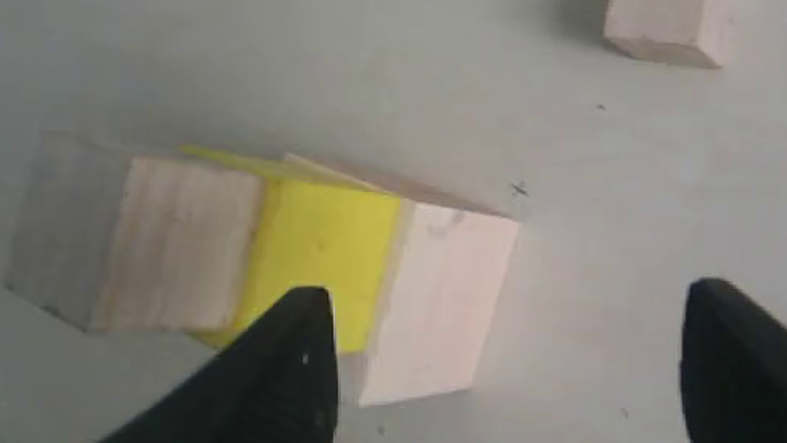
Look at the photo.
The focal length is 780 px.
Query: Looking through the wrist camera, do I go up or down to face the smallest cube head-on?
Result: Up.
Query: Compute the distance along the gripper's forward axis from the finger tips to the tower. In m, please.
Result: Approx. 0.127 m.
Query: How far to the side of the end effector does the tower lie, in m?
Result: 0.077 m left.
